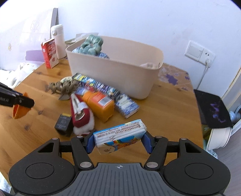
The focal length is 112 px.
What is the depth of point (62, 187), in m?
0.035
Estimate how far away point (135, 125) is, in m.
0.112
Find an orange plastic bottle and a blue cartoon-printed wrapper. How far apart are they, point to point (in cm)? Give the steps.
Orange plastic bottle: pixel (99, 105), depth ~ 24.2 cm
Blue cartoon-printed wrapper: pixel (120, 133), depth ~ 10.6 cm
Gap across the image ~ 5.6 cm
Depth gap = 24.2 - 10.6 = 13.6 cm
Total distance = sqrt(gap across the image**2 + depth gap**2) = sqrt(5.6**2 + 13.6**2) = 14.7 cm
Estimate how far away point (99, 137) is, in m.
0.105
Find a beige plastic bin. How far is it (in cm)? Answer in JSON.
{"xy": [120, 72], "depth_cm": 25.4}
